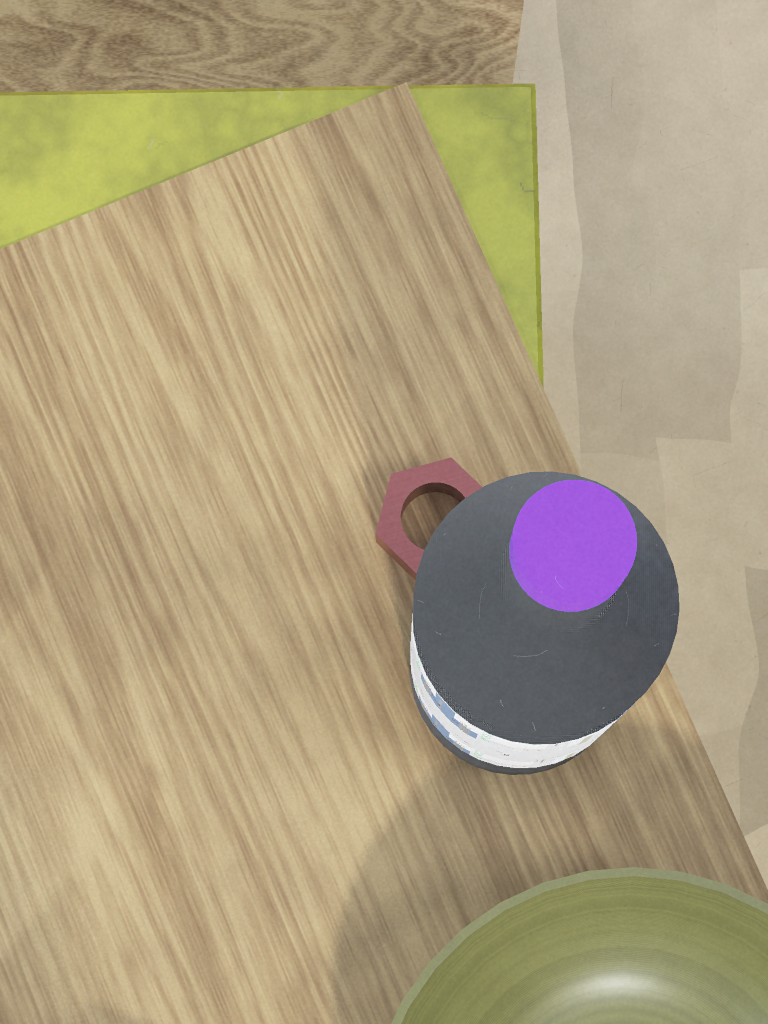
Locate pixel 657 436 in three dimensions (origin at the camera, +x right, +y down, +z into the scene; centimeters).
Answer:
(18.8, -5.2, 173.2)

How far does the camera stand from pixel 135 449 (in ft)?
3.008

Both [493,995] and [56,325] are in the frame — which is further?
[56,325]

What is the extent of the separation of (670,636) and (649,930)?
0.188 m

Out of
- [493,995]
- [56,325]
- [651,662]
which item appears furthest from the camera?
[56,325]

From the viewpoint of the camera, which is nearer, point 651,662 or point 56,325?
point 651,662

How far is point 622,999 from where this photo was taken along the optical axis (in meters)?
0.879

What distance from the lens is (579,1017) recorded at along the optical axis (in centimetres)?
87.9

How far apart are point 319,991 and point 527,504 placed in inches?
13.00

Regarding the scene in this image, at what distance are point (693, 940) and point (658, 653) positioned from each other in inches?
7.58

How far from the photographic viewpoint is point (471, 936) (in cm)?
84.2

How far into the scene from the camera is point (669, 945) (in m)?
0.870

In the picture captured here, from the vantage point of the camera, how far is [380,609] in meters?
0.907

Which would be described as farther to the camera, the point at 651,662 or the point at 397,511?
the point at 397,511

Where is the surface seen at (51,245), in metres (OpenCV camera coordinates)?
(-0.123, -0.098, 0.930)

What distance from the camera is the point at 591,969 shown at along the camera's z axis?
876 millimetres

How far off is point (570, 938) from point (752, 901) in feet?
0.218

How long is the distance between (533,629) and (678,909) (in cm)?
22.9

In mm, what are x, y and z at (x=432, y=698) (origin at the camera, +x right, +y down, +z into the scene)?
(15, 58, 786)

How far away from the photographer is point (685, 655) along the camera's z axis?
1.707m

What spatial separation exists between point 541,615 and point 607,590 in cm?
3.9

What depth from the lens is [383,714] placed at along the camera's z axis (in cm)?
90.1

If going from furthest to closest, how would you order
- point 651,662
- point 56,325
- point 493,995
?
point 56,325
point 493,995
point 651,662
